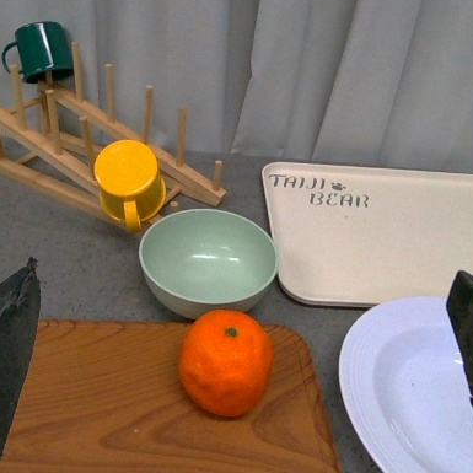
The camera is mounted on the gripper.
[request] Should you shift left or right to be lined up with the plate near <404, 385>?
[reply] right
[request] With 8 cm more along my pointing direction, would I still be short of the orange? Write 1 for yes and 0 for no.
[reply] 1
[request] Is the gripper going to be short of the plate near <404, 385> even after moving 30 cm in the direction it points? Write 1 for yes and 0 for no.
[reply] 0
